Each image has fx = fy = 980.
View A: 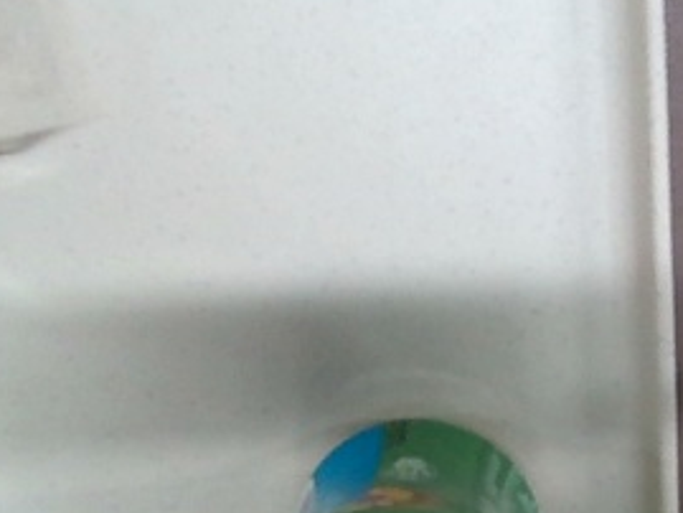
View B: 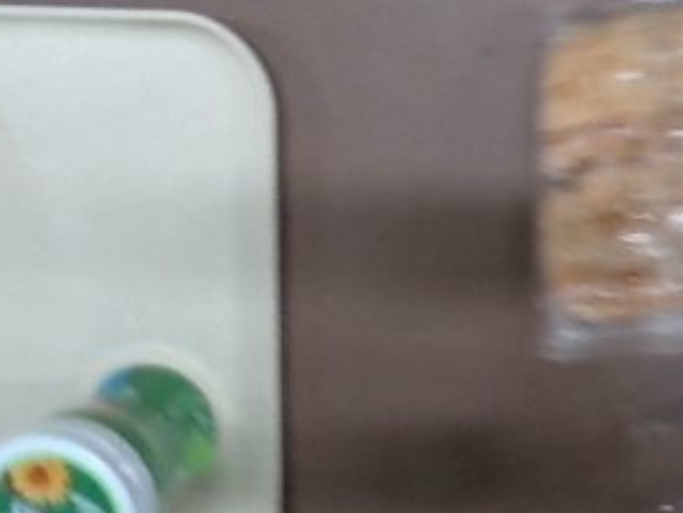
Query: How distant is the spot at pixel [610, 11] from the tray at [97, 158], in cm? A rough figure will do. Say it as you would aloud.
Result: Nineteen centimetres.
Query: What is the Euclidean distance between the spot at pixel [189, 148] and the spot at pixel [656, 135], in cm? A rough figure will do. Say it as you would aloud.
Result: Seventeen centimetres.
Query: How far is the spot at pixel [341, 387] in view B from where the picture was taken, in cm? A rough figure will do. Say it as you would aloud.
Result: Thirty-seven centimetres.
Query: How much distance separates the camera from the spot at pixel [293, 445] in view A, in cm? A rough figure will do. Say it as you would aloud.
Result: Twenty-one centimetres.
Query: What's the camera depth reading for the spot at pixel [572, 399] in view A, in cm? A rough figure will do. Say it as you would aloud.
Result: Twenty centimetres.
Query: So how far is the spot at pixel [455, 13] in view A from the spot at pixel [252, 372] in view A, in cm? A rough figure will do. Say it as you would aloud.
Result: Eight centimetres.
